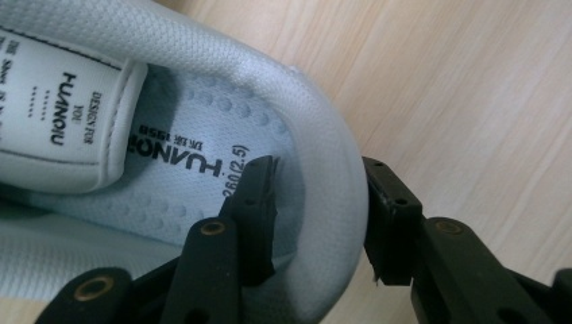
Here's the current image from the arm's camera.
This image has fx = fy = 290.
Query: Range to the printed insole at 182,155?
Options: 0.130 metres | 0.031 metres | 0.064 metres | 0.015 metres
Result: 0.130 metres
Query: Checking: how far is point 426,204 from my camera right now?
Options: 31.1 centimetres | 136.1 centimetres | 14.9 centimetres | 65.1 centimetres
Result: 14.9 centimetres
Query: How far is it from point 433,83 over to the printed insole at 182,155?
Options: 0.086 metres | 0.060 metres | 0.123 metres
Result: 0.123 metres
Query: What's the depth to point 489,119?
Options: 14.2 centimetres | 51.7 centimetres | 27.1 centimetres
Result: 14.2 centimetres
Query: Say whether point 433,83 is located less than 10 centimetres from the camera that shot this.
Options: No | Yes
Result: No
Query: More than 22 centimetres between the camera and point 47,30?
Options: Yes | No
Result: No
